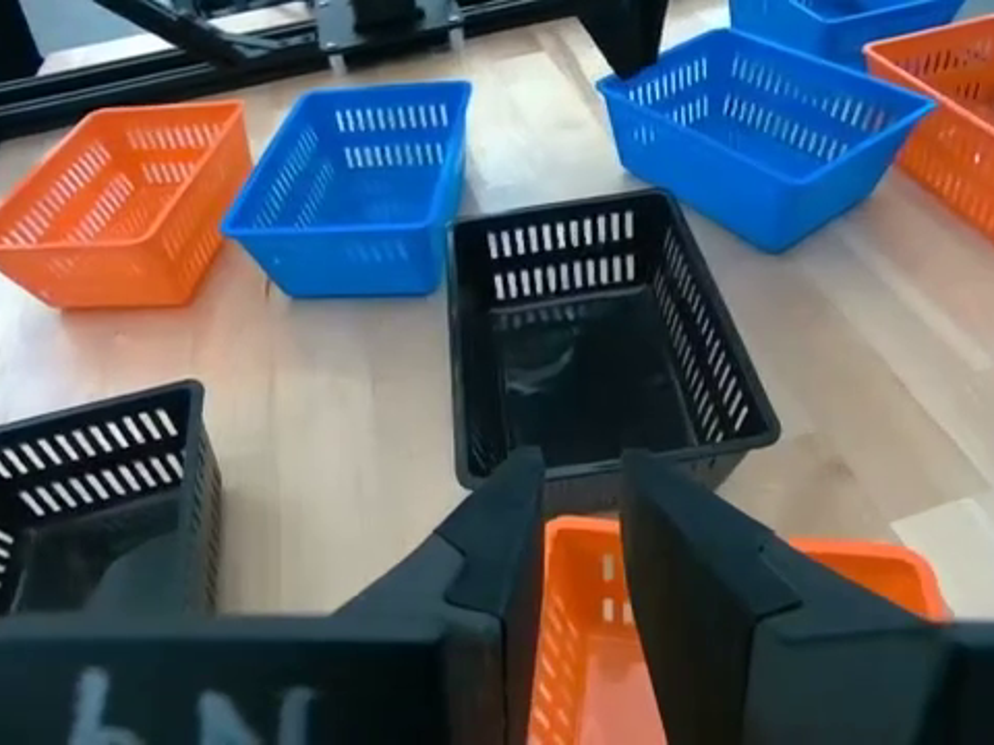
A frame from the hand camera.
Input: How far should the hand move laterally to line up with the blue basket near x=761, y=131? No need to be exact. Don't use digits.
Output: Right: fifteen centimetres.
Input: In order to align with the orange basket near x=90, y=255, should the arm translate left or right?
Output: Left.
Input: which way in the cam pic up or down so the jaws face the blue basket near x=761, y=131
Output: Up.
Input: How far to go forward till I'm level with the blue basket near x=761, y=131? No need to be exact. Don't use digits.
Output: Thirty-seven centimetres.
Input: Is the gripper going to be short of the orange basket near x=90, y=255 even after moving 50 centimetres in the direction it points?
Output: No.
